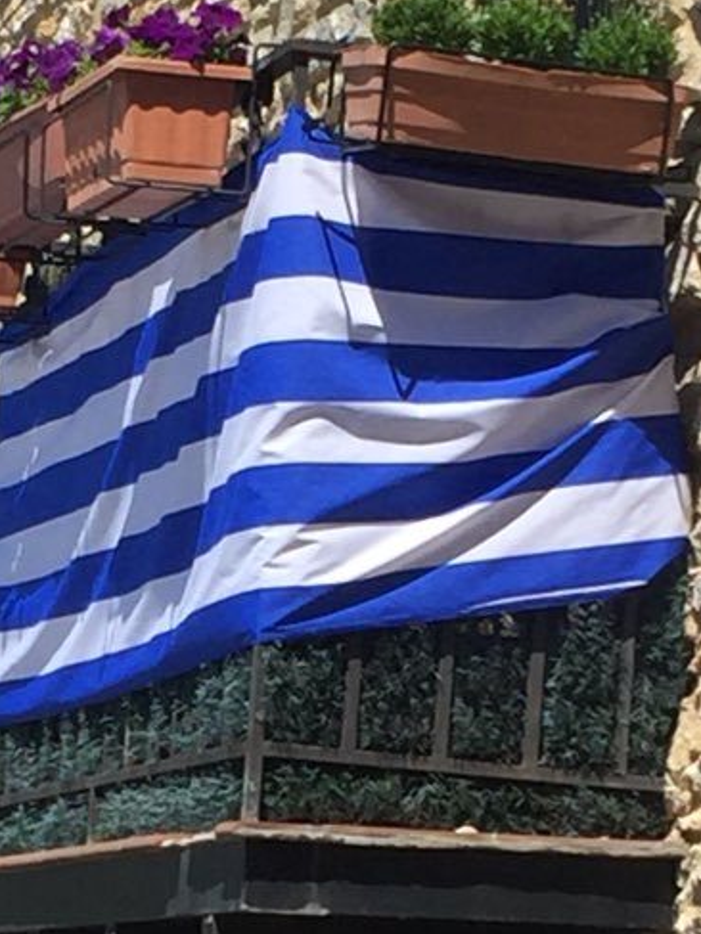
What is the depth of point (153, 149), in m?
5.648
